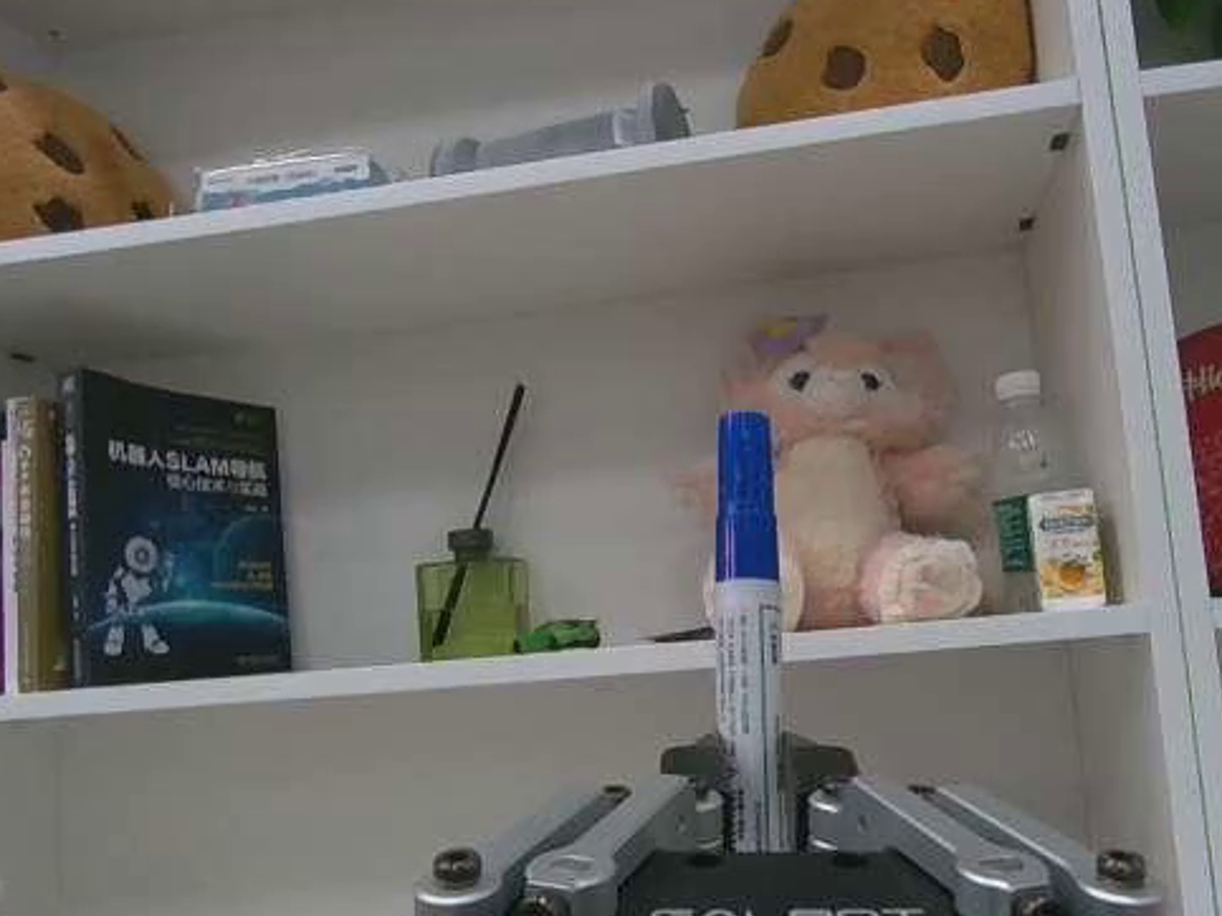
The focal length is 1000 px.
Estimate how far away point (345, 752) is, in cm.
89.9
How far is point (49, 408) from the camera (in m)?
0.76
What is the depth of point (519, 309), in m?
0.90
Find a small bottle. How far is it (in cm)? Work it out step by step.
Location: (494, 595)
Opposite edges: (418, 594), (527, 594)
Span in pixels = 527 − 418 = 109 px
Actual span ≈ 9.5 cm
Depth = focal length × actual span / span in pixels = 1000 × 9.5 / 109 = 87.2 cm
